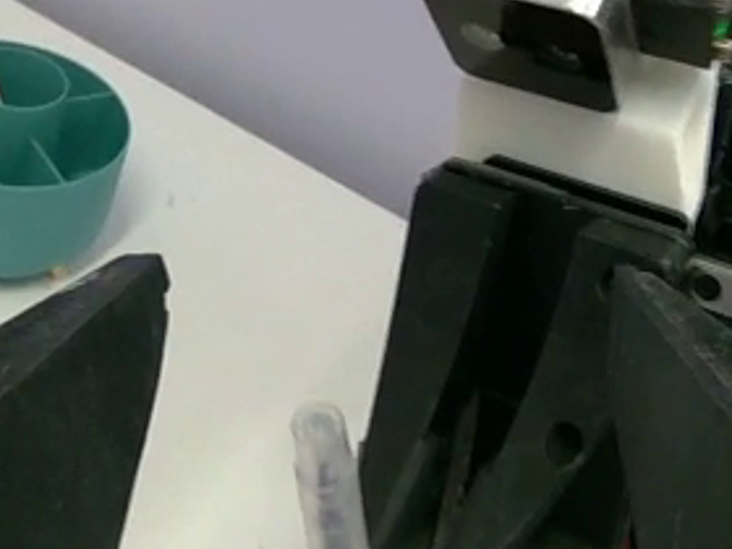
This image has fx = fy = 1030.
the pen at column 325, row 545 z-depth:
7.1 in.
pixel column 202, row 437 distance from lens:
24.9 in.
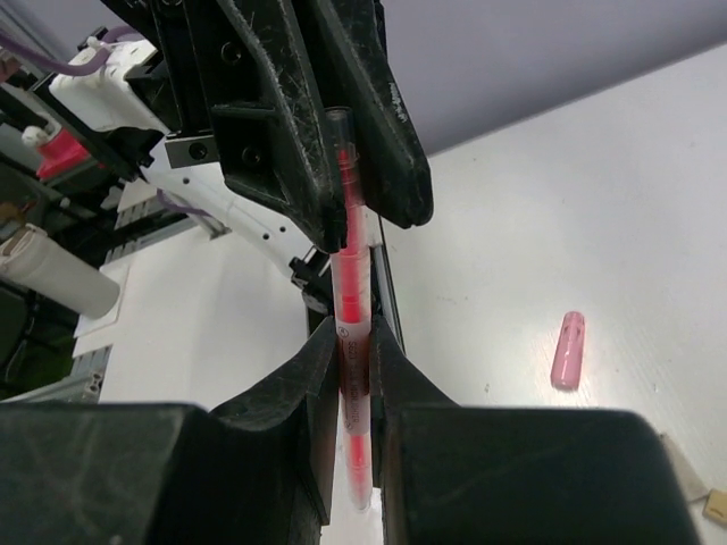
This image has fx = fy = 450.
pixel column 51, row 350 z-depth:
82.9 in.
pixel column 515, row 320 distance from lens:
20.3 in.
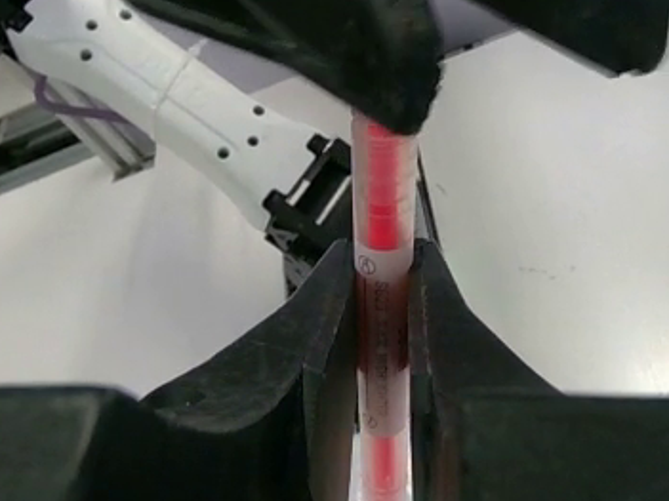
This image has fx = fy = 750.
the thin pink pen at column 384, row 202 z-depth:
4.6 in.
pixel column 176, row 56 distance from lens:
18.2 in.
